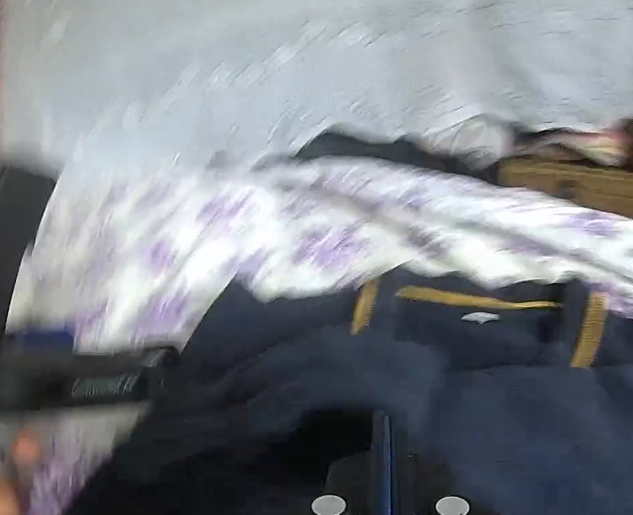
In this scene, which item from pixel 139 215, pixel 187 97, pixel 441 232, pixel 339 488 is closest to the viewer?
pixel 339 488

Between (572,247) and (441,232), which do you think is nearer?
(572,247)

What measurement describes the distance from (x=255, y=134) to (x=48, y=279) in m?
0.391

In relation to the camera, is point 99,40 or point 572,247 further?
point 99,40

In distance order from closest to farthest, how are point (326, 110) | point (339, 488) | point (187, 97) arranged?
1. point (339, 488)
2. point (326, 110)
3. point (187, 97)

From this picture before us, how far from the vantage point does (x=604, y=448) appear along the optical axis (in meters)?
0.143

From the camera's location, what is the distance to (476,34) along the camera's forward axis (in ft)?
1.464

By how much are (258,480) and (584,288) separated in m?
0.225

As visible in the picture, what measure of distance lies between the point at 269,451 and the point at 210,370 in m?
0.082

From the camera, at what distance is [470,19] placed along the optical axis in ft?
1.453

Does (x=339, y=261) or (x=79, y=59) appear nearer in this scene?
(x=339, y=261)

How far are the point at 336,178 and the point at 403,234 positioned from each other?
0.141 metres

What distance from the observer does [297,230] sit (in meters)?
0.408

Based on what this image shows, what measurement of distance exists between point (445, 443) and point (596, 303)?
0.140m

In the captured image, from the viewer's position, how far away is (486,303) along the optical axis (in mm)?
257

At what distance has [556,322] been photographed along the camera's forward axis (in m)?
0.226

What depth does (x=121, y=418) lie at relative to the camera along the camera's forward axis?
22.6 cm

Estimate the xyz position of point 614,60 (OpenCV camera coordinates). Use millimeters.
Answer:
(330, -251, 357)

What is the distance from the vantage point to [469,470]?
0.154 meters

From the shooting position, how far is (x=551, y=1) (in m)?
0.371

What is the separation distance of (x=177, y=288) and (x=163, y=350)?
0.155 meters

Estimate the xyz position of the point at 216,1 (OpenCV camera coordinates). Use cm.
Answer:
(-17.8, -42.1, 57.5)

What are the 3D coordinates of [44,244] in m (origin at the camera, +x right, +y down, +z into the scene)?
(-0.446, -0.039, 0.574)
